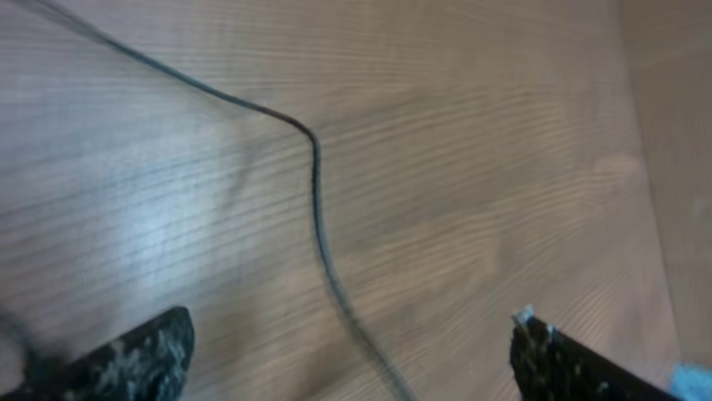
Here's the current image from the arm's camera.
Depth to pixel (176, 378), please. (Unit: m) Reply in plain English.
Answer:
0.087 metres, roughly.
Looking at this photo, is pixel (377, 379) or pixel (249, 191) farther from where the picture was taken? Reply in plain English.
Answer:
Pixel (377, 379) is deeper.
Which is nearer to the camera, would you say: pixel (474, 343) or pixel (75, 184)? Reply in plain English.
Answer:
Pixel (75, 184) is closest.
